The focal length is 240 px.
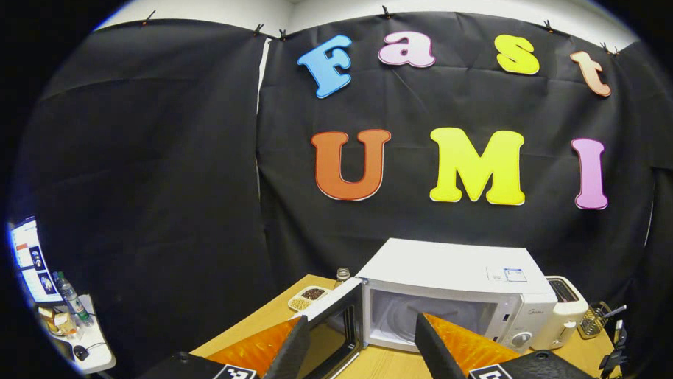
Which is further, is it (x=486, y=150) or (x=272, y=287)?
(x=272, y=287)

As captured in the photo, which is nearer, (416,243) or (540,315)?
(540,315)

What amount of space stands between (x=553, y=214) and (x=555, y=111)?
1.397ft

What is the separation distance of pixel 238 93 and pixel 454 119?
2.744 feet

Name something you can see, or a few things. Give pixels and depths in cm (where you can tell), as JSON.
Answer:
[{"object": "jar", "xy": [343, 276]}, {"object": "white microwave oven", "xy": [459, 284], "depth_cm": 33.0}]

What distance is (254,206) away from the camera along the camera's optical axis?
91.9 cm

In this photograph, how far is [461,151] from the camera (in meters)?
0.682

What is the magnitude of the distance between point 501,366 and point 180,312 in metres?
1.025

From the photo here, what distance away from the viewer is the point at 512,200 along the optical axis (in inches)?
23.90

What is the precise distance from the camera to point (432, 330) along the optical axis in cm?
10.3

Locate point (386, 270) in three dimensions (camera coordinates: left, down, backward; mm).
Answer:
(-95, 177, -418)

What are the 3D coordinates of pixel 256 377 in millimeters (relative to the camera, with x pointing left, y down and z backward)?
(37, 82, -61)

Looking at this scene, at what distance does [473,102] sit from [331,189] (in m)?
0.619

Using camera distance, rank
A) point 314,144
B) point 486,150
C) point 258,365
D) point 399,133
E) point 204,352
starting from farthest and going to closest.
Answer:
point 314,144 → point 399,133 → point 486,150 → point 204,352 → point 258,365

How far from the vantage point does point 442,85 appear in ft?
2.283

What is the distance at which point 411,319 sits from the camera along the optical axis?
491 mm

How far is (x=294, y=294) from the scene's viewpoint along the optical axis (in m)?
0.705

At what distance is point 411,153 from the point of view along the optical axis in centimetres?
75.1
